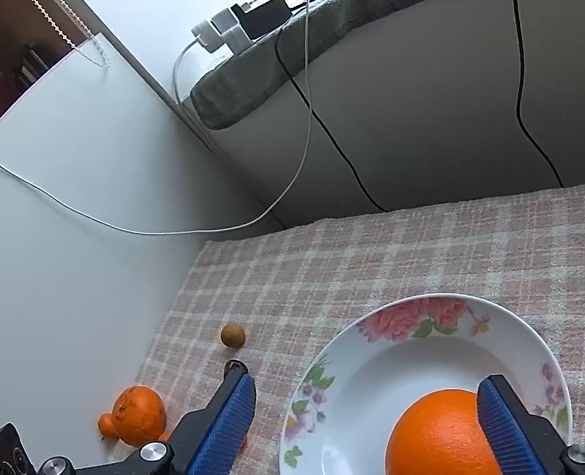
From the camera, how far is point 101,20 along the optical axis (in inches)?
18.63

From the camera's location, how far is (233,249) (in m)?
0.515

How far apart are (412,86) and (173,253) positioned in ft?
1.371

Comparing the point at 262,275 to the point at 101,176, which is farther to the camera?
the point at 101,176

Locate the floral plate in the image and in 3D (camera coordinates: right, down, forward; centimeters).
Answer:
(414, 323), at (7.8, 5.5, 22.5)

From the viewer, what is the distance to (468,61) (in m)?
0.303

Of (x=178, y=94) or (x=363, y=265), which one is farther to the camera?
(x=178, y=94)

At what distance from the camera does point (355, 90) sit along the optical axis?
39.5 cm

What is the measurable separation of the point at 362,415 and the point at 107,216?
445 mm

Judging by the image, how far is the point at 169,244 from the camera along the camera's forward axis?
22.20 inches

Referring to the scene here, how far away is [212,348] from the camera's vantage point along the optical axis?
40.0cm

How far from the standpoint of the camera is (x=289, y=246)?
0.424m

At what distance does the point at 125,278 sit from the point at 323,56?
1.301ft

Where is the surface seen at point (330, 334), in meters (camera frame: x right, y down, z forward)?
(0.031, 0.080, 0.300)

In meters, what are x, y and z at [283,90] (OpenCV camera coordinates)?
(-0.017, -0.186, 0.446)

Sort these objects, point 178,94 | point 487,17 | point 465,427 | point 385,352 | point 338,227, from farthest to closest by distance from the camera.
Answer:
point 178,94
point 338,227
point 487,17
point 385,352
point 465,427

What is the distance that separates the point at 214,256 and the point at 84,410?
301 millimetres

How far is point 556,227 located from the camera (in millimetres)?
222
